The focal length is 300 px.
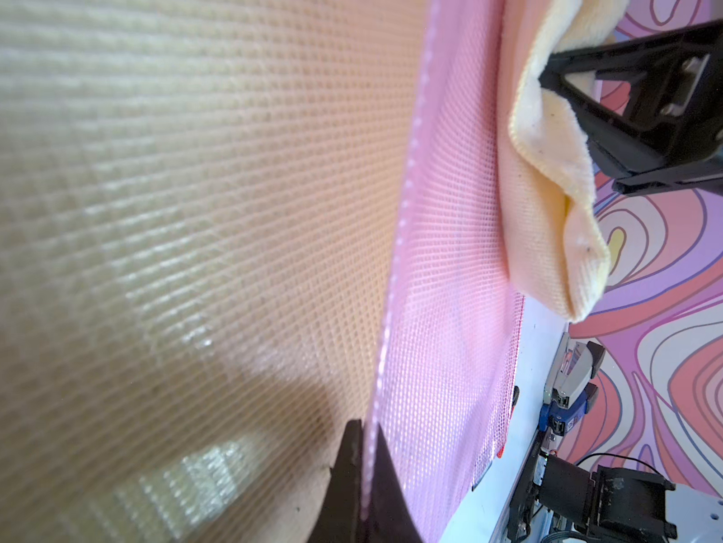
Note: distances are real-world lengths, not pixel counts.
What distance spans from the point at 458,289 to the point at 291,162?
0.327 feet

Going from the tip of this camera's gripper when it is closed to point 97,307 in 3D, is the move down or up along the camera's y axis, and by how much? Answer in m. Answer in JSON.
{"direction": "up", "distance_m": 0.044}

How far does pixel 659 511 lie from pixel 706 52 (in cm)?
41.8

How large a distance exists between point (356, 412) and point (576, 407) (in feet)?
1.63

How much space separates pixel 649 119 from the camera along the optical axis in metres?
0.17

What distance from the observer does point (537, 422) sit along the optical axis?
44.1 cm

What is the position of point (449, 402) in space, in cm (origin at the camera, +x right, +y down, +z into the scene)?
(4.4, 6.1, 15.1)

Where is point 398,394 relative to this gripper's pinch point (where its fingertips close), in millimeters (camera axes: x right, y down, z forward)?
(15, -5, 22)

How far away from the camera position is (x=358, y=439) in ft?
0.27

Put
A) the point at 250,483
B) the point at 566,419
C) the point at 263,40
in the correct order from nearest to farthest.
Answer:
the point at 263,40
the point at 250,483
the point at 566,419

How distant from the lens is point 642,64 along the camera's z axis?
166mm

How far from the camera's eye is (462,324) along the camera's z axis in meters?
0.15

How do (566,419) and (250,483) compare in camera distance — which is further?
(566,419)

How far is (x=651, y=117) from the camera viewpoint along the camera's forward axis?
0.539ft

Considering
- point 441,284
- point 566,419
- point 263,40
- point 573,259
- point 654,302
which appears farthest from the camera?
point 654,302

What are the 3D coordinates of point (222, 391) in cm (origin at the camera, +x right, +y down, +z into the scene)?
(-3.1, 2.5, 6.8)

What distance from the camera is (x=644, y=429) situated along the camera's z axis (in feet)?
1.96

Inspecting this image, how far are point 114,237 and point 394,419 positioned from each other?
0.11m

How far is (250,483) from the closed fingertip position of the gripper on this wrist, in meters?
0.03

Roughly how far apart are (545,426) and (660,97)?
42.6 centimetres

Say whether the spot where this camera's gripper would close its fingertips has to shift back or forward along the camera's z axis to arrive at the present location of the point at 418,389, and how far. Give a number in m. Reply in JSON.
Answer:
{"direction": "forward", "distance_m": 0.032}

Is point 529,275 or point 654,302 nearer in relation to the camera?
point 529,275

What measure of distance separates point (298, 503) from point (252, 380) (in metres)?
0.04

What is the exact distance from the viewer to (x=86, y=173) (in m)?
0.04

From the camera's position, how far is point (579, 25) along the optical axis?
16.3cm

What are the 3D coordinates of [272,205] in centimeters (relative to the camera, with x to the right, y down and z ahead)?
(-1.8, -1.2, 6.1)

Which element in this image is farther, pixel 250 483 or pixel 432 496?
pixel 432 496
